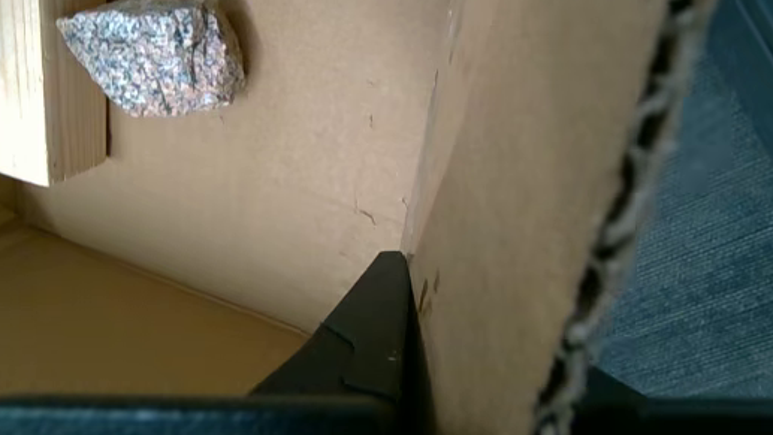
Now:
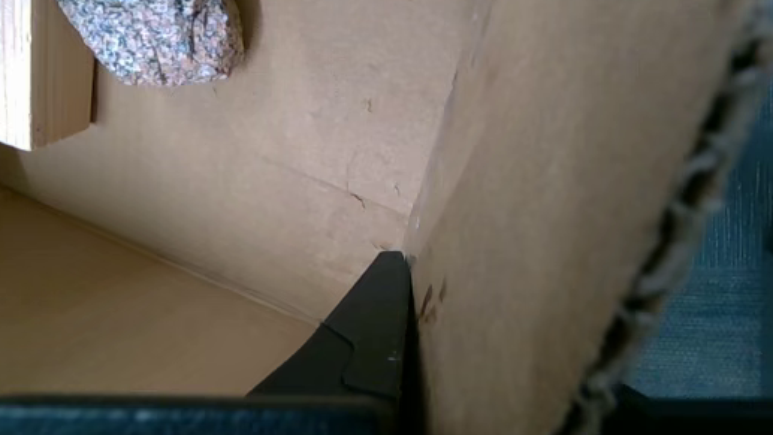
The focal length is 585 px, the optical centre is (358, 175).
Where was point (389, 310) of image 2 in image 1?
on the gripper
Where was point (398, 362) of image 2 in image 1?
on the gripper
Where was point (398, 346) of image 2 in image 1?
on the gripper
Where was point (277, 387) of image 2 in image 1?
on the gripper
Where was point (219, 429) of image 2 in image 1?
on the gripper
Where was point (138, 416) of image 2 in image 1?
on the gripper
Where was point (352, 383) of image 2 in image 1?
on the gripper
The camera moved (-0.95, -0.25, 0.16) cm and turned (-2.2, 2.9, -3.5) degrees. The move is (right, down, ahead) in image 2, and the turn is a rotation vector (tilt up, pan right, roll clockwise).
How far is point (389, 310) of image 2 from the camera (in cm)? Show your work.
Match in image 1: it moves with the camera, so can't triangulate
Estimated depth: about 7.9 cm
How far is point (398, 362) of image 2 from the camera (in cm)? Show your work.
Match in image 1: it moves with the camera, so can't triangulate
Estimated depth: about 6.5 cm
